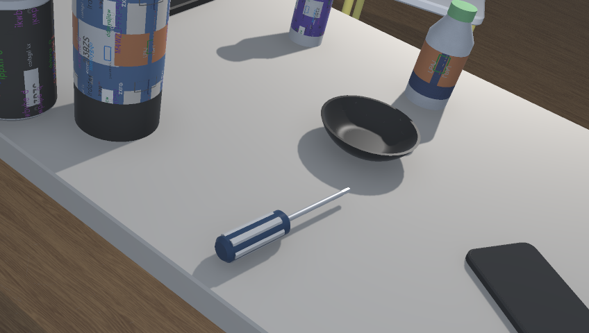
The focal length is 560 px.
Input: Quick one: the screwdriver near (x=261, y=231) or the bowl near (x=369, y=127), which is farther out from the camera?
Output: bowl
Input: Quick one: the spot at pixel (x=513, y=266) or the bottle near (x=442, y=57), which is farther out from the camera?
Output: bottle near (x=442, y=57)
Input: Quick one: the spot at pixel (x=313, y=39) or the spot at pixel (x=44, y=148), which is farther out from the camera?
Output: spot at pixel (x=313, y=39)
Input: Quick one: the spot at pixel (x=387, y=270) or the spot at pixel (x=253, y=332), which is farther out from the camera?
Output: spot at pixel (x=387, y=270)
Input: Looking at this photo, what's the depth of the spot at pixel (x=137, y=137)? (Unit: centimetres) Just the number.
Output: 50.3
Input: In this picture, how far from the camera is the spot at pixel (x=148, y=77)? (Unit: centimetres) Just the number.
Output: 47.1
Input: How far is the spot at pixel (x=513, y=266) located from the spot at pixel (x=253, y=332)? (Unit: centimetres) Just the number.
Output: 23.2
